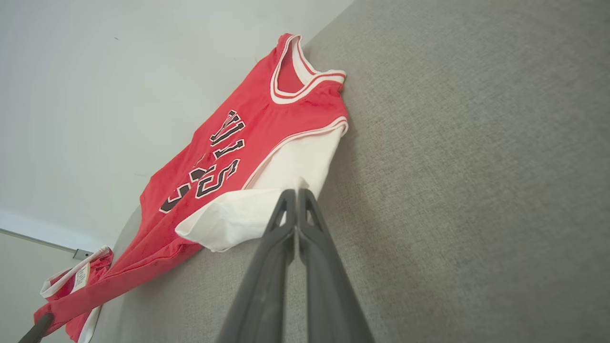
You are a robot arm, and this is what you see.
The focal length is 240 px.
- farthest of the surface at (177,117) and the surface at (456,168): The surface at (177,117).
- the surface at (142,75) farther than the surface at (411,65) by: 0.38 m.
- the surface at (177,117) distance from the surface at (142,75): 0.13 m.
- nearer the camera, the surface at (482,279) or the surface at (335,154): The surface at (482,279).
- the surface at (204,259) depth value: 0.23 m.
